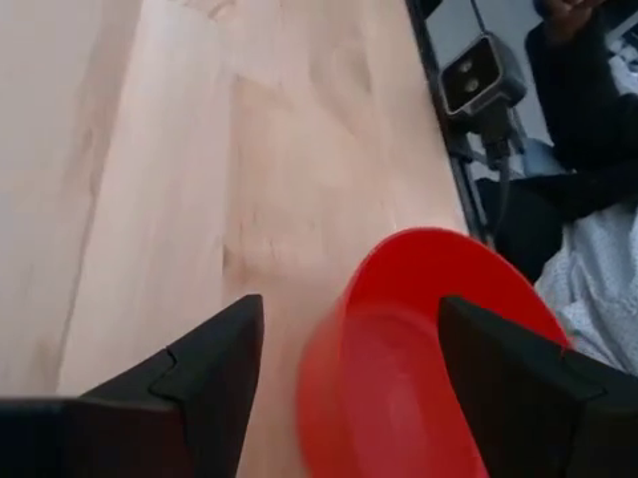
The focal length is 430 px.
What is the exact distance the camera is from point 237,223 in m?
0.182

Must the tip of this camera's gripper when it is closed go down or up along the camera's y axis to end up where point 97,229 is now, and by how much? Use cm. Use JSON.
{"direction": "up", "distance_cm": 2.4}

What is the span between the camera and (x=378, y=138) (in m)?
0.267

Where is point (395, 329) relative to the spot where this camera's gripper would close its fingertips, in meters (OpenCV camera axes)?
(0.025, 0.021, 0.083)

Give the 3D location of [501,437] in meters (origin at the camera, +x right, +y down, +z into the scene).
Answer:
(0.033, 0.036, 0.078)

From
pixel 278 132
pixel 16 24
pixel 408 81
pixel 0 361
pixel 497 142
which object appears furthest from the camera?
pixel 408 81

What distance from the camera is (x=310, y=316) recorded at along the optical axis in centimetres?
18.0

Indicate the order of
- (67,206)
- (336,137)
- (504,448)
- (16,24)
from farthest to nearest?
(336,137) > (16,24) > (67,206) > (504,448)

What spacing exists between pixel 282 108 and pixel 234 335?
0.175 m

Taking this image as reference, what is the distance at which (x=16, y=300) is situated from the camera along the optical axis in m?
0.126

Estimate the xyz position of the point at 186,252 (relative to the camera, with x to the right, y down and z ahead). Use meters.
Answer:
(-0.050, 0.005, 0.163)

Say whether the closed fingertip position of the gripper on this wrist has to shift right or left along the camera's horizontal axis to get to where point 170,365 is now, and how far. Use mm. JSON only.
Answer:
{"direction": "left", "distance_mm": 33}

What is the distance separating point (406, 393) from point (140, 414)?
15.5 cm

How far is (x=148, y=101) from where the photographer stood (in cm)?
18.6

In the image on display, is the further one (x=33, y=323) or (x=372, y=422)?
(x=372, y=422)

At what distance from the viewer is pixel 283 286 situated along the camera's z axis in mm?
180

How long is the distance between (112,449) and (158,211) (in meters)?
0.134

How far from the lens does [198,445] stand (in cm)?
6.4

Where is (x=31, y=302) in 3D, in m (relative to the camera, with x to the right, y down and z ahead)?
(-0.087, 0.019, 0.128)

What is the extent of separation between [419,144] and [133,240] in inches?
7.92

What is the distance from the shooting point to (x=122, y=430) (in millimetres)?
44

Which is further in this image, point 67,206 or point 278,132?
point 278,132

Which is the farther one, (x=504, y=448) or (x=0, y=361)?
(x=0, y=361)

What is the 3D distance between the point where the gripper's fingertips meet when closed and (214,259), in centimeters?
7.8

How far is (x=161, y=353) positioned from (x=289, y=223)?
0.128 metres

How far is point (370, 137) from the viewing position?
26.3 cm

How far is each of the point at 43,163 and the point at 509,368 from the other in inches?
6.21
